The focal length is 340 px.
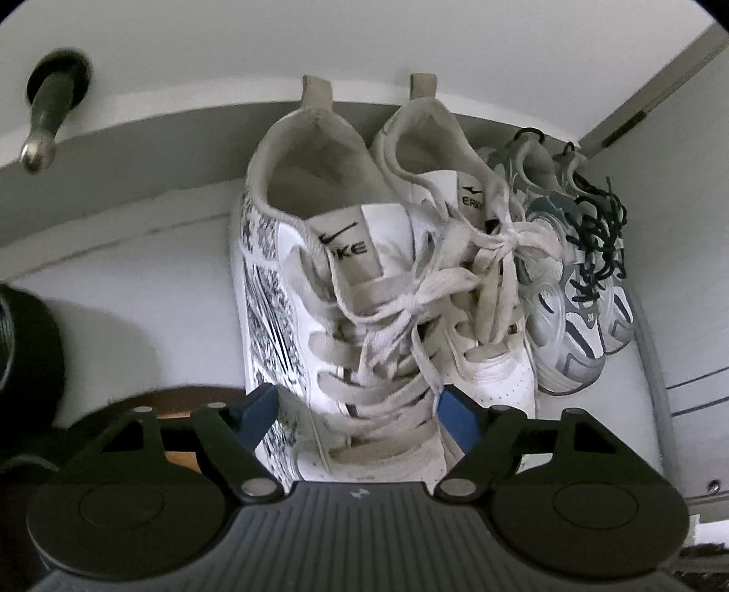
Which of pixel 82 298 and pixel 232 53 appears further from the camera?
pixel 82 298

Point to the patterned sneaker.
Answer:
[319, 319]

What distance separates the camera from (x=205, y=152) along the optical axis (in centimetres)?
16.7

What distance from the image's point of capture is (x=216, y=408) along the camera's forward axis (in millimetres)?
91

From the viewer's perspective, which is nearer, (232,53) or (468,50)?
(232,53)

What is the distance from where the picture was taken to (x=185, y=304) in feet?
0.58

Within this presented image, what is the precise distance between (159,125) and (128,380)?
0.444 ft

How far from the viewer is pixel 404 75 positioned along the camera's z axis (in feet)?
0.62

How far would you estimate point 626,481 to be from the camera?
4.7cm

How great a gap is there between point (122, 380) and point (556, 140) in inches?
18.56

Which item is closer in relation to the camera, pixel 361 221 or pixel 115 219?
pixel 361 221

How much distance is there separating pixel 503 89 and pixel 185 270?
285 millimetres

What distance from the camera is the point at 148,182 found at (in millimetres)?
163

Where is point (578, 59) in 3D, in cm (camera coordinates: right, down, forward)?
(19.9, -23.3, 20.3)

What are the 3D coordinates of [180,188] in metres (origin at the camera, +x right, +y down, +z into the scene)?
(-0.117, -0.078, 0.184)

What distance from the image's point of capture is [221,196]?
0.671 ft

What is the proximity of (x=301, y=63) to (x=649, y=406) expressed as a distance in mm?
548

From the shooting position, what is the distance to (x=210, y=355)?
0.569 feet
